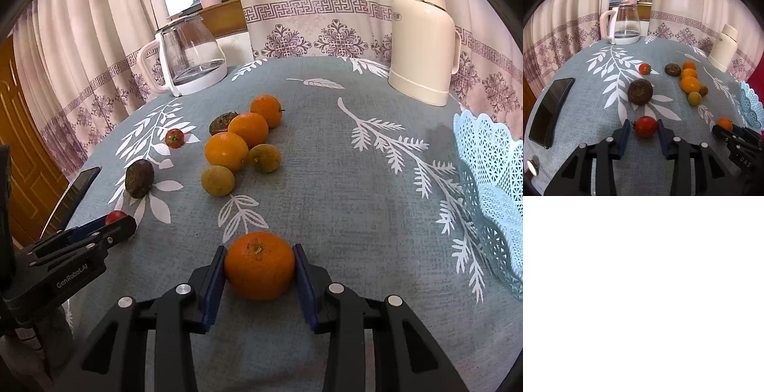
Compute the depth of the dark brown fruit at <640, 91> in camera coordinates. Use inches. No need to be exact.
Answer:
6 in
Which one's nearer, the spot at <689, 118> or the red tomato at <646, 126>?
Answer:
The red tomato at <646, 126>
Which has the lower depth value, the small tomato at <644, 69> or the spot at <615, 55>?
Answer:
The small tomato at <644, 69>
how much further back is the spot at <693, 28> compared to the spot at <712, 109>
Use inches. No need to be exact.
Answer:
9 in
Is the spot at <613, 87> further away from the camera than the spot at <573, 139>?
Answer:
Yes
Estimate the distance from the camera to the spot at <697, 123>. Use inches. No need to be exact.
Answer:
5 in
